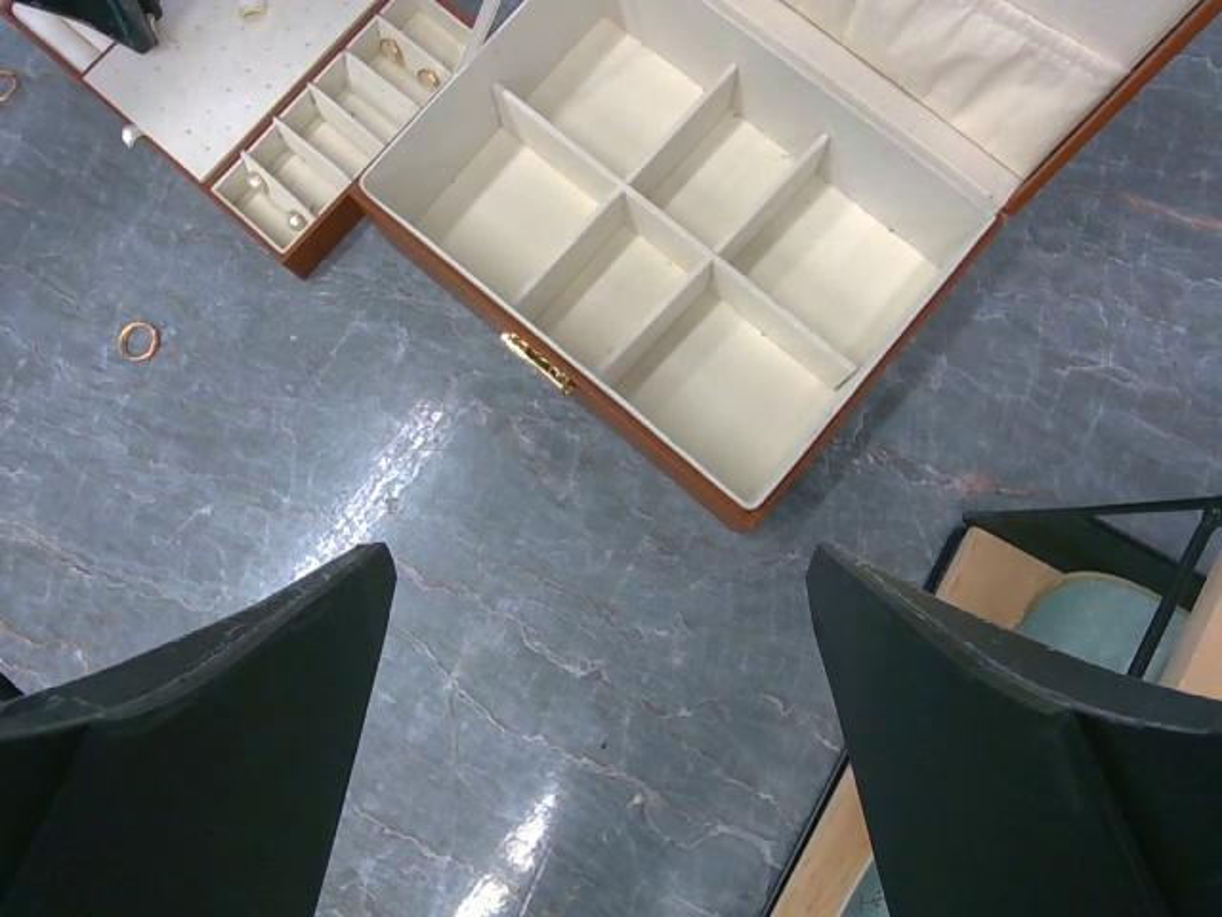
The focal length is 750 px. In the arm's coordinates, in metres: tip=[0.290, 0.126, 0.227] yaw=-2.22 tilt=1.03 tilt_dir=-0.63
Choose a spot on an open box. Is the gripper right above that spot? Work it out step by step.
Open box: at (688, 268)
Going straight down, the gripper lands at: (617, 576)
Offset right in the image ≈ 0.036 m
Offset up in the image ≈ 0.148 m
Image right, in the arm's axes = (cos(yaw), sin(yaw)) = (cos(-2.22), sin(-2.22)) = (-0.605, -0.797)
Image up, in the arm's axes = (-sin(yaw), cos(yaw)) = (0.797, -0.605)
Move = offset right × image right + offset up × image up = 0.036 × (-0.605, -0.797) + 0.148 × (0.797, -0.605) = (0.096, -0.118) m
Goal = tip + move = (0.290, 0.126) + (0.096, -0.118) = (0.386, 0.008) m
Length of the move = √(0.096² + (-0.118)²) = 0.152 m
Lined up (within 0.02 m)? 0.152 ≥ 0.02, so no
